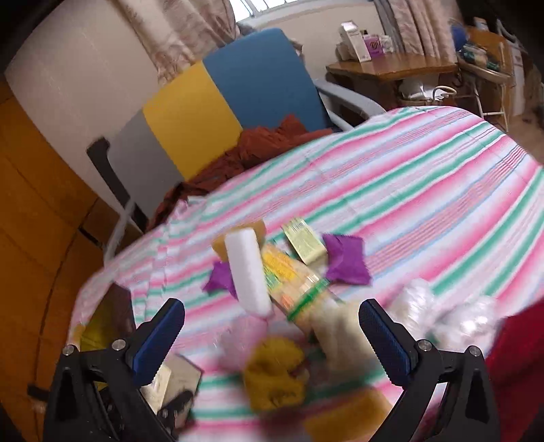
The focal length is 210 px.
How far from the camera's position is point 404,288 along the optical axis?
0.166 meters

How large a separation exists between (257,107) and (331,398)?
94.0 cm

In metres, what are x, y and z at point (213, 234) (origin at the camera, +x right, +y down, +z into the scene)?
(-0.109, -0.007, 0.387)

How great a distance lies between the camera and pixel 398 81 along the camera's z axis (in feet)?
1.926

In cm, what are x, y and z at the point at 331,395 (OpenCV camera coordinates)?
(5.9, 15.5, 15.6)

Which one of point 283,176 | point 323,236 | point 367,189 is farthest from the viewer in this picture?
point 283,176

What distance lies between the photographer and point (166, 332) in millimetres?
82

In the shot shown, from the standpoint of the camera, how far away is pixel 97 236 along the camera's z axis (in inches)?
43.02

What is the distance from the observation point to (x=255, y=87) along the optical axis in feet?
2.319

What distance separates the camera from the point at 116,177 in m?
0.990

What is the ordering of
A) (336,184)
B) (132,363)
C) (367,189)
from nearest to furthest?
(132,363)
(367,189)
(336,184)

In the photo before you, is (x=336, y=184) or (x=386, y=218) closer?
(x=386, y=218)

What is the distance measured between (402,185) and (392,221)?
72mm

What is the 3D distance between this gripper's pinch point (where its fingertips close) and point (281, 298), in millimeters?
88

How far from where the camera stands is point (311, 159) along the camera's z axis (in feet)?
1.235

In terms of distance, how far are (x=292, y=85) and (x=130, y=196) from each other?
1038mm

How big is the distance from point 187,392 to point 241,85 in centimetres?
97.4

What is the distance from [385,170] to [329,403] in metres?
0.329

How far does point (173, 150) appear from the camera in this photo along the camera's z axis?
854 millimetres

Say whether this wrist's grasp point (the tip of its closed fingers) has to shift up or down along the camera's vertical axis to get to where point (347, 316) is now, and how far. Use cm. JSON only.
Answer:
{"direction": "down", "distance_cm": 3.0}

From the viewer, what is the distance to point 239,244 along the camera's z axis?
225 millimetres

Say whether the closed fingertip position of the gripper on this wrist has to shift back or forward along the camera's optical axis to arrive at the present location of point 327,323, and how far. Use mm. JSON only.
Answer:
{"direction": "forward", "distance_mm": 37}

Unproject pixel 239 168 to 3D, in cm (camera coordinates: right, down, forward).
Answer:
(-11.2, -24.8, 70.9)

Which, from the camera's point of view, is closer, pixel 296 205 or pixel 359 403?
pixel 359 403

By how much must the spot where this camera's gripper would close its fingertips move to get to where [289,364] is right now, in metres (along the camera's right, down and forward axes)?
(0.016, 0.076, 0.032)

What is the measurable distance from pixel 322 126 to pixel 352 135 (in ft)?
1.799

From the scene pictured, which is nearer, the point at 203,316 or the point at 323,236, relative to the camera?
the point at 323,236
